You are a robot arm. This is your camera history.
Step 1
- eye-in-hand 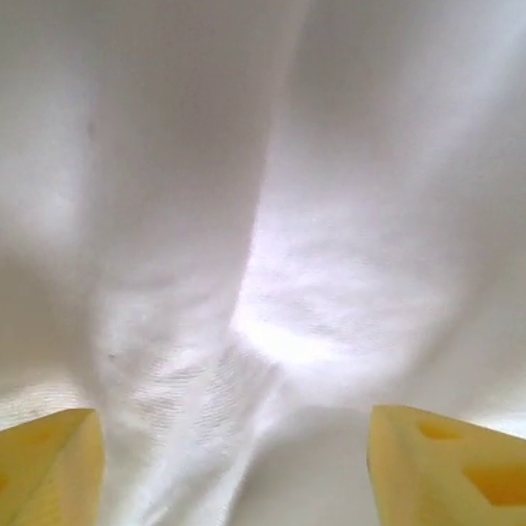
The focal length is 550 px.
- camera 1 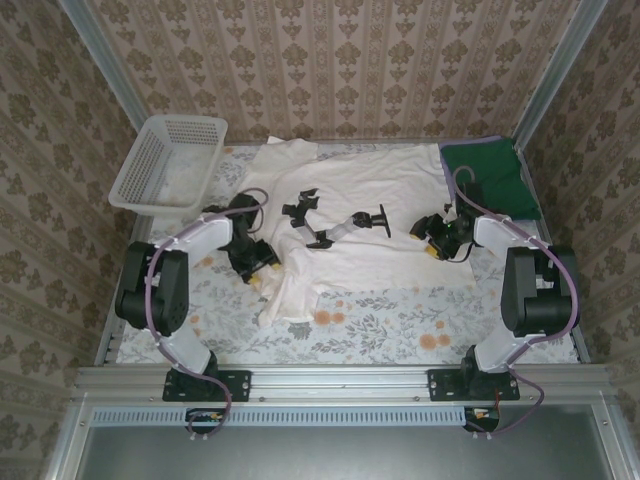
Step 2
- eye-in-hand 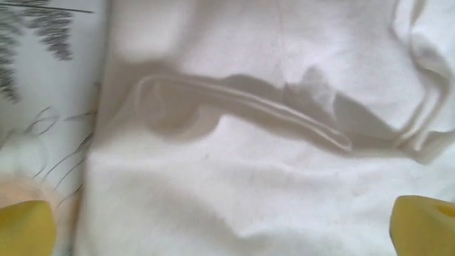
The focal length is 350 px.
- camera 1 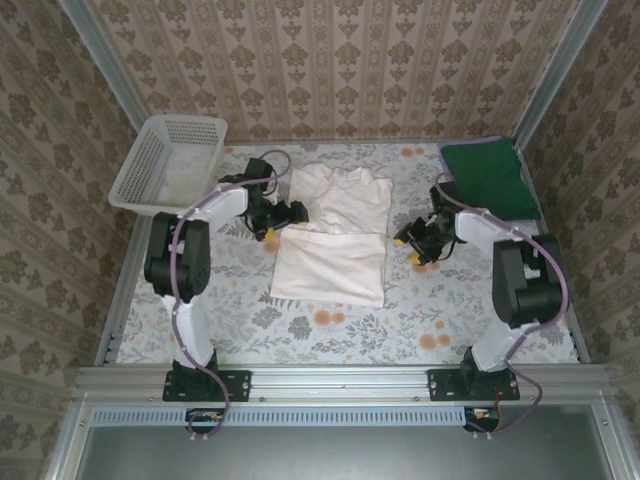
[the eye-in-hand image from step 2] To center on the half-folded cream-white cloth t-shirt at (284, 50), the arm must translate right.
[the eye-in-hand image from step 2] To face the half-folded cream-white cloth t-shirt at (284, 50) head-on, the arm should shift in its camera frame up.
